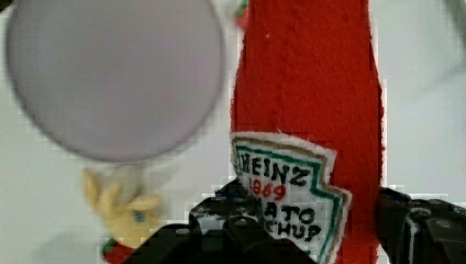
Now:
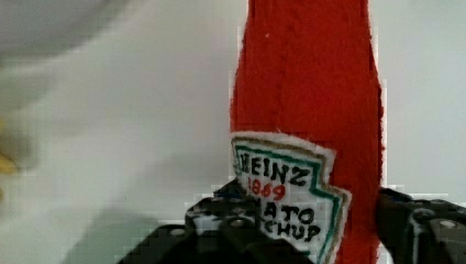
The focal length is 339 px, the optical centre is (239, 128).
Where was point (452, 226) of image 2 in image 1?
on the gripper
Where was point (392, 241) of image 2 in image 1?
on the gripper
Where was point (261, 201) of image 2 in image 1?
moved
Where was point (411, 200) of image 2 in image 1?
on the gripper
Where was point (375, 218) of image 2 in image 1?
on the gripper
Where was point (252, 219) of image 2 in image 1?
on the gripper
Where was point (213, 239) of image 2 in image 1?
on the gripper
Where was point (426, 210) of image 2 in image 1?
on the gripper
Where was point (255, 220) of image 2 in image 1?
on the gripper
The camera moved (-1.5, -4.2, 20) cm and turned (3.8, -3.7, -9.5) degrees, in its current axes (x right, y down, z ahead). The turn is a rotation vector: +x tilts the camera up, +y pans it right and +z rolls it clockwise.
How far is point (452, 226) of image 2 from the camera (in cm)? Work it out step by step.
In image 1: it moves with the camera, so can't triangulate
Depth by eye: about 10.9 cm
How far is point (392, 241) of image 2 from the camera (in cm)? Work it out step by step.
In image 1: it moves with the camera, so can't triangulate
Depth by eye: about 13.7 cm
